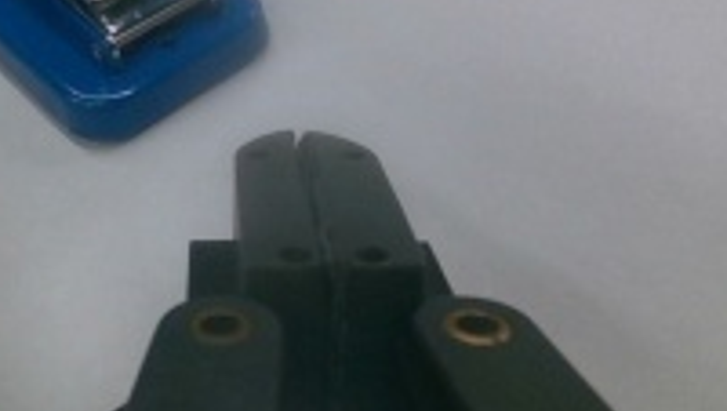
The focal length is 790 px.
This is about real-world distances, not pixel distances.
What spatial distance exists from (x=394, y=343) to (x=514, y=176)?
3.34 inches

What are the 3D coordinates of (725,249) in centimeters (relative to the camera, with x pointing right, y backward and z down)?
(6.2, -15.3, 0.7)

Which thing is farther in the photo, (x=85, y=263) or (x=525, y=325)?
(x=85, y=263)

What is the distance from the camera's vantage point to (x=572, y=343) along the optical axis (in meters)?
0.14

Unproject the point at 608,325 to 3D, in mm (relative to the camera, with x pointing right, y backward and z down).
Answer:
(40, -142, 20)

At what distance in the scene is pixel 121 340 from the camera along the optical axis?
13.0 cm

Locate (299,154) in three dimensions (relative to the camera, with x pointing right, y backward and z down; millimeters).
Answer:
(-8, -99, -6)

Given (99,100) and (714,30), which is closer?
(99,100)

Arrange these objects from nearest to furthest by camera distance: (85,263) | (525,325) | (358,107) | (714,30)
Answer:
(525,325), (85,263), (358,107), (714,30)

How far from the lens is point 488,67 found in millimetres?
172

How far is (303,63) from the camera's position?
168 millimetres

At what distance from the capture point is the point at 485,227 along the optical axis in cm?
15.0

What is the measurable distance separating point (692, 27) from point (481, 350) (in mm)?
140

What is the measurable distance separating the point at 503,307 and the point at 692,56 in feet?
0.41

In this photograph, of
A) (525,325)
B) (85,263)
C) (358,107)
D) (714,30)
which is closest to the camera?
(525,325)

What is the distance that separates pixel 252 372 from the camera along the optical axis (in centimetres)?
6.3

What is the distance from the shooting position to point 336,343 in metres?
0.08

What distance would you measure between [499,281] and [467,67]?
5.1cm

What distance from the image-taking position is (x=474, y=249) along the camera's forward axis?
0.15 meters

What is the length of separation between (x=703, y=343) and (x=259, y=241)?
0.299ft

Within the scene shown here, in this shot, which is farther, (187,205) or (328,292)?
(187,205)

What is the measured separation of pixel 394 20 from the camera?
7.00 inches
